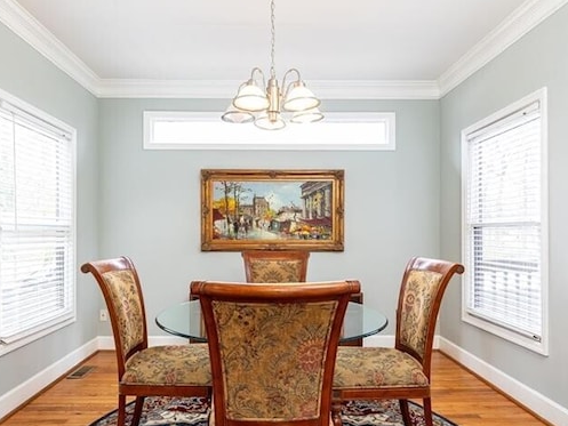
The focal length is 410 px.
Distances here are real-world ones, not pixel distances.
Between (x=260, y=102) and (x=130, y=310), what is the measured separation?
131 centimetres

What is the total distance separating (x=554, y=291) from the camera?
2.50 metres

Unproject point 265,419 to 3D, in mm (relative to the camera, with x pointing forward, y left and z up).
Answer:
(1438, 65, -723)

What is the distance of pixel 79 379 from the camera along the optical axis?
3.20 m

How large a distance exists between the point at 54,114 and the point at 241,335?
276 centimetres

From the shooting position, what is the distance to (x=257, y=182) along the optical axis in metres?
3.99

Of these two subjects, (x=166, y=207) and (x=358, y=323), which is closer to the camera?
(x=358, y=323)

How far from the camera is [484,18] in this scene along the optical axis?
2852 mm

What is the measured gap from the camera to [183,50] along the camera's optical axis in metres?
3.27

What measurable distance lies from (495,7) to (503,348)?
2.34 meters

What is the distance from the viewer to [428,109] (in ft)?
13.6

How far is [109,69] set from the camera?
12.1 feet

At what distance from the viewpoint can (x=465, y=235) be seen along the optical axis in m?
3.55

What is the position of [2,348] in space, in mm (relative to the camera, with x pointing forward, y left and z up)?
(2546, 1764, -853)

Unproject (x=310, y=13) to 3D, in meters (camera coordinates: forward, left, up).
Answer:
(2.72, -0.17, 1.32)

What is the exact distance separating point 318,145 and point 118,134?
1966 mm

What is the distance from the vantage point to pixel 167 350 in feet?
7.46

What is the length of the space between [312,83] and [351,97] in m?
0.41

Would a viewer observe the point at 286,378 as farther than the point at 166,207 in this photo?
No

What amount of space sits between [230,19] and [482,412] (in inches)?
122

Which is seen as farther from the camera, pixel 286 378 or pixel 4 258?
pixel 4 258

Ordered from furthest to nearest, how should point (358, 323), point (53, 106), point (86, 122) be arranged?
point (86, 122), point (53, 106), point (358, 323)

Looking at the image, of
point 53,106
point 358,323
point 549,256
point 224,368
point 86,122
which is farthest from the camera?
point 86,122
